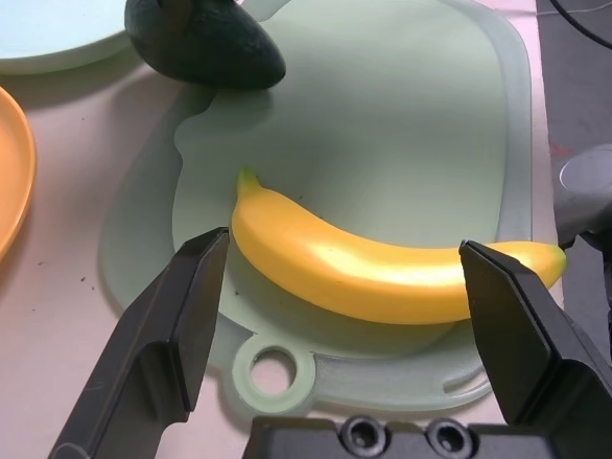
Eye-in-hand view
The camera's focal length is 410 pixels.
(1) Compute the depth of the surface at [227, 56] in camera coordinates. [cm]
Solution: ~22.2 centimetres.
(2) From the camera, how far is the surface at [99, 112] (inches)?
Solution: ~10.1 inches.
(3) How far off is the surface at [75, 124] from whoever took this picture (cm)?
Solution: ~25.0 centimetres.
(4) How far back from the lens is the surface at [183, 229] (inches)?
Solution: ~8.6 inches.
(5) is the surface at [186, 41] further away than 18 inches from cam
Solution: No.
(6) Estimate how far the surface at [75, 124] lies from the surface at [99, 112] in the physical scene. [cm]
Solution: ~1.6 centimetres.
